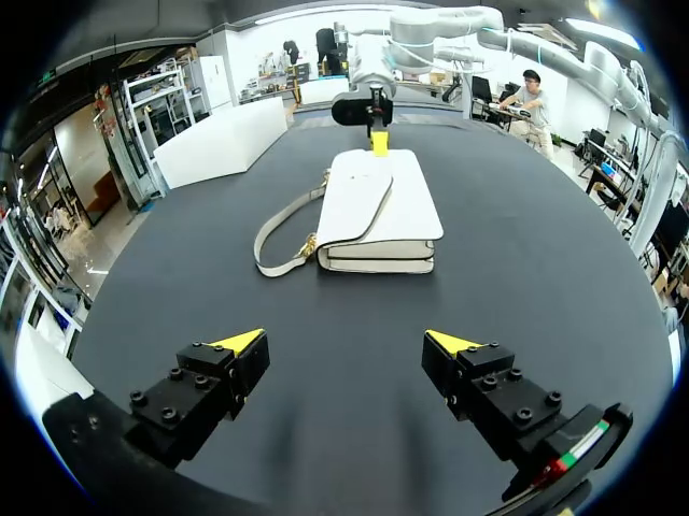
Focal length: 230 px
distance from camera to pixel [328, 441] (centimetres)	14
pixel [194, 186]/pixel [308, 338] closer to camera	pixel [308, 338]
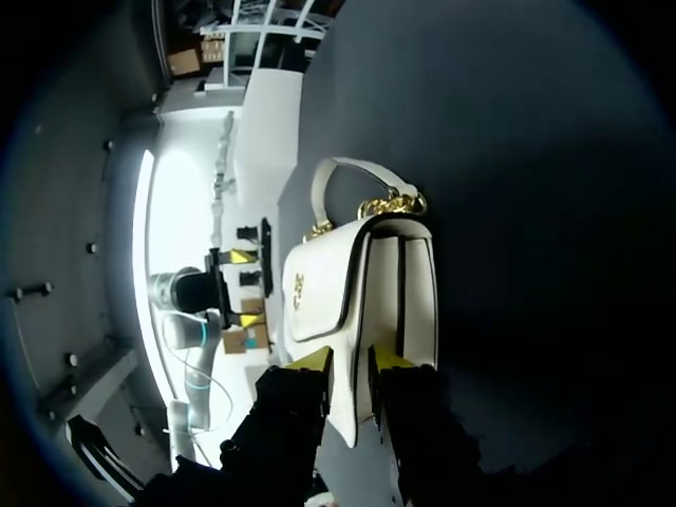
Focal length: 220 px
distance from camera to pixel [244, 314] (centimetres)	33
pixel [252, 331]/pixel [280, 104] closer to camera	pixel [280, 104]
